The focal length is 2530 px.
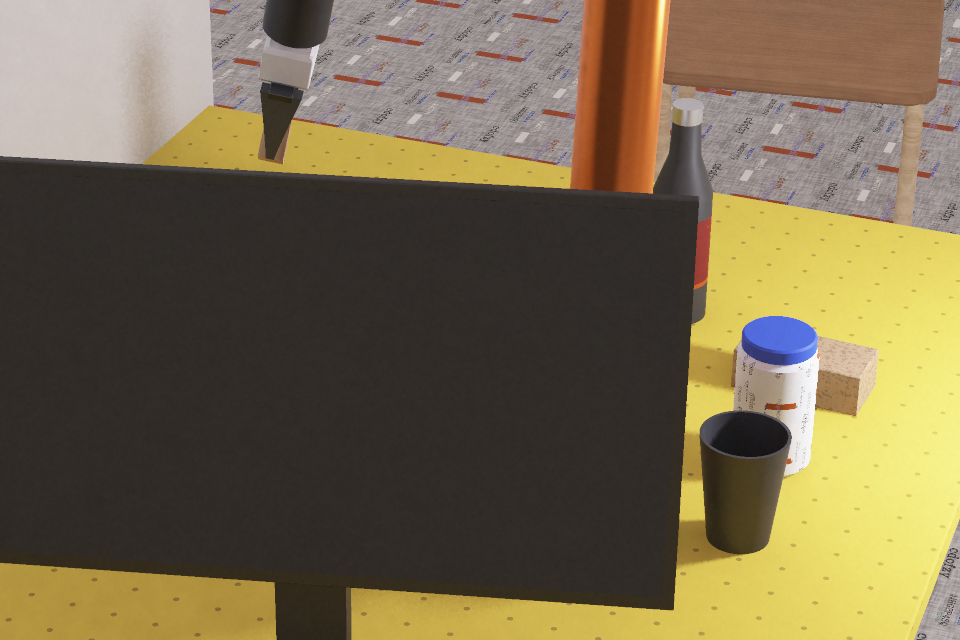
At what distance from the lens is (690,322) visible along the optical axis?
1.774 metres

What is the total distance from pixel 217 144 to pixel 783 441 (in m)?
0.971

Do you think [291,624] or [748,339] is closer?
[291,624]

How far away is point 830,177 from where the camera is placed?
455.1 centimetres

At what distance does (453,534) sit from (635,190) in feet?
1.066

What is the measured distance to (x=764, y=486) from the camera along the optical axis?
7.089 ft

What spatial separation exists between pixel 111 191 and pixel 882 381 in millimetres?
962

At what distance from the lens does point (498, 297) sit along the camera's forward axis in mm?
1780

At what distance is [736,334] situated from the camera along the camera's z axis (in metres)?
2.541

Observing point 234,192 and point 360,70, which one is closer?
point 234,192

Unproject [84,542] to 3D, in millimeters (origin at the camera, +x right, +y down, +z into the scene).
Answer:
(-300, 169, 1919)

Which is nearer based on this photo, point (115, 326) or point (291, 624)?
point (115, 326)

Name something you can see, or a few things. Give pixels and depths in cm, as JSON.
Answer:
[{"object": "cup", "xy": [742, 477], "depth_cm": 215.1}]

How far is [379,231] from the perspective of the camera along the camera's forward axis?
1.764 meters

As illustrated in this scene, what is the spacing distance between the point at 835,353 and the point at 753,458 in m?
0.317

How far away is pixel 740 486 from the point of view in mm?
2157

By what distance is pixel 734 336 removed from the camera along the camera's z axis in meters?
2.538

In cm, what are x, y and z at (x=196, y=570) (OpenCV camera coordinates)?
(-21.5, 19.0, 192.2)
